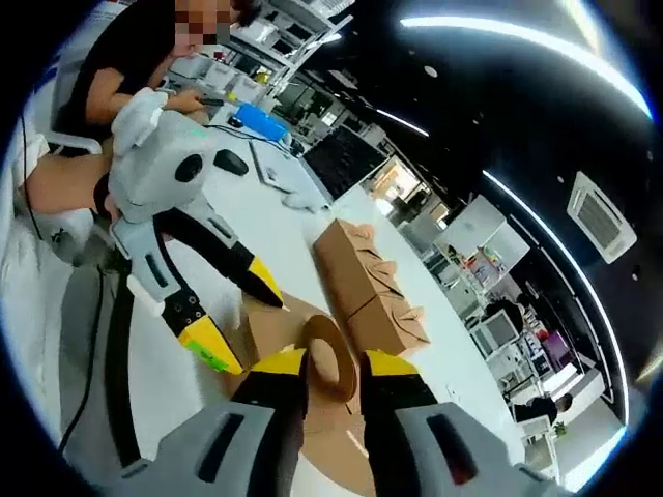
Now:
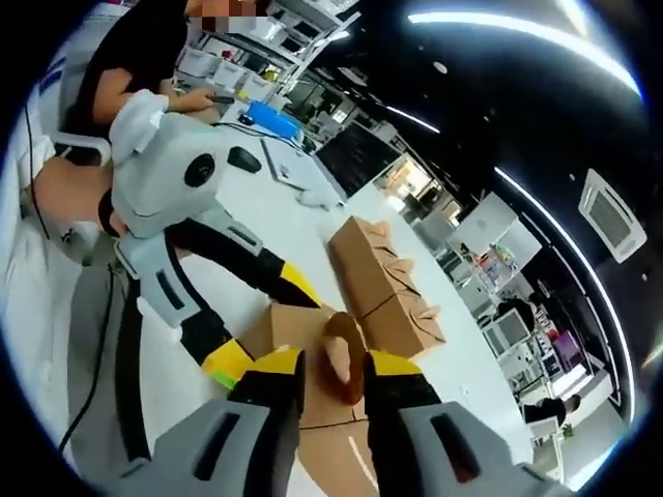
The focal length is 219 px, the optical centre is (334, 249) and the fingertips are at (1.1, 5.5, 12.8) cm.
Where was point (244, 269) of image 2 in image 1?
[218, 259]
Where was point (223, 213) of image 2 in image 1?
[206, 206]
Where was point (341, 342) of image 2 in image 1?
[325, 342]
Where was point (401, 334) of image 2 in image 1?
[383, 335]
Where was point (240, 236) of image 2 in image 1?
[218, 228]
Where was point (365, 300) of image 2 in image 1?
[348, 302]
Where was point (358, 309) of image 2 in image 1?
[342, 310]
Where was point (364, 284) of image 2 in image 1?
[347, 285]
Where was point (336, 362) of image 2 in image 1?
[322, 361]
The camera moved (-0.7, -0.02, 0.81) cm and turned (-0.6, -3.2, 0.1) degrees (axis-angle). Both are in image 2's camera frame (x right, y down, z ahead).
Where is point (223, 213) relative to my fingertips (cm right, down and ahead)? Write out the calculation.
Match in image 1: (206, 206)
Lens distortion: too large to triangulate
Depth by eye ≈ 16.4 cm
Right of the camera ≈ -9.3 cm
Down from the camera ≈ -3.0 cm
From the fingertips = (right, down, depth) - fingertips = (-9.3, -3.0, 16.4) - (1.1, 5.5, 12.8) = (-10.4, -8.5, 3.6) cm
Between the fingers? no
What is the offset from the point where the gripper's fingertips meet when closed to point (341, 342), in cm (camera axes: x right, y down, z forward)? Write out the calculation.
Match in image 1: (325, 342)
Lens distortion: small
With the camera's turn undone = (325, 342) rotated by (0.6, 3.2, -0.1) degrees = (337, 339)
Shift in x = 337 - 341 = -4 px, too small to triangulate
Depth by eye ≈ 16.0 cm
Right of the camera ≈ 0.6 cm
Down from the camera ≈ 7.3 cm
From the fingertips = (right, down, depth) - fingertips = (0.6, 7.3, 16.0) - (1.1, 5.5, 12.8) = (-0.5, 1.8, 3.2) cm
Between the fingers? no
